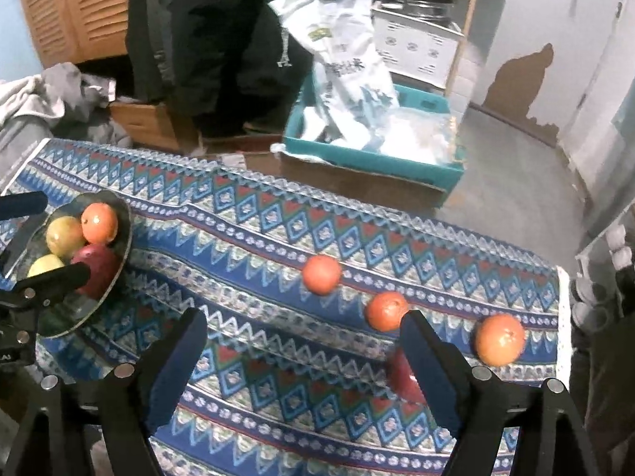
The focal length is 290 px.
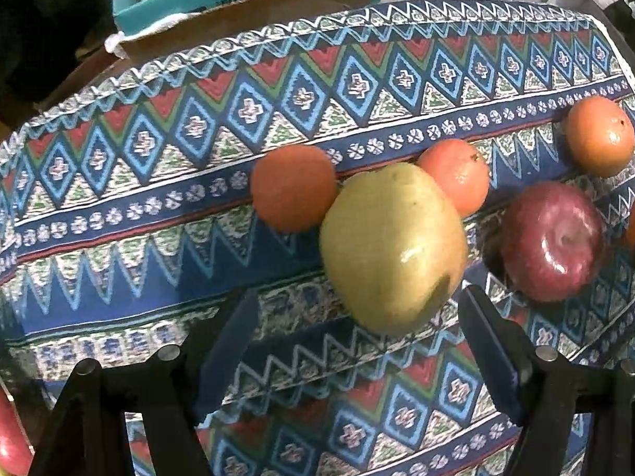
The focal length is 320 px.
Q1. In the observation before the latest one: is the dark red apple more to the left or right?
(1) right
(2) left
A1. 2

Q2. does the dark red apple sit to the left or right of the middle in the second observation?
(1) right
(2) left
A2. 1

